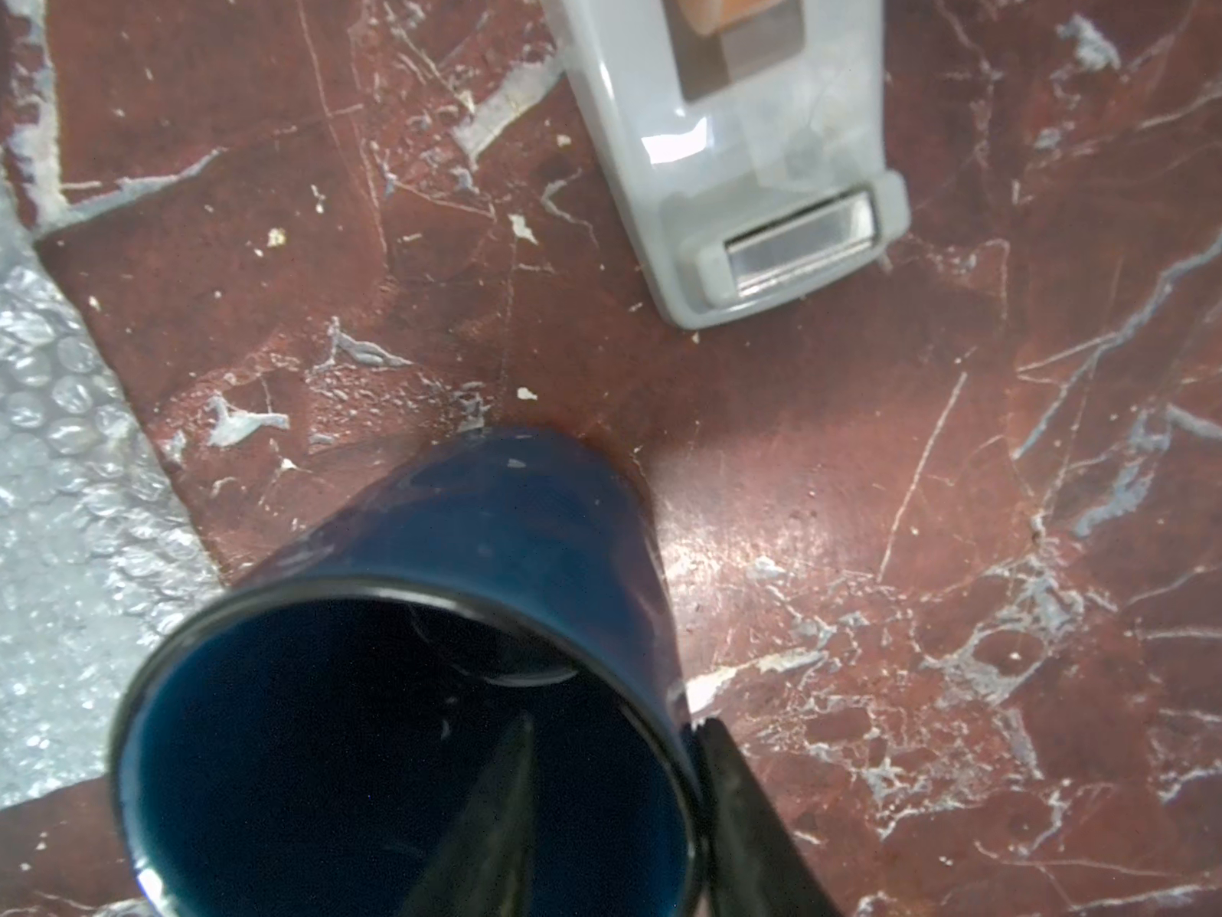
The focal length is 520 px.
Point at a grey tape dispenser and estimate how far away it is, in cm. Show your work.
Location: (756, 157)
Endpoints: (603, 166), (882, 131)
Size in pixels = sqrt((882 - 603)^2 + (166 - 131)^2) = 281 px
Physical size ≈ 5.5 cm
Distance from the camera = focal length * physical size / size in pixels = 520 * 5.5 / 281 = 10.2 cm
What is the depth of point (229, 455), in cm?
15.5
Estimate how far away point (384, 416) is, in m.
0.149
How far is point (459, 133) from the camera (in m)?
0.128
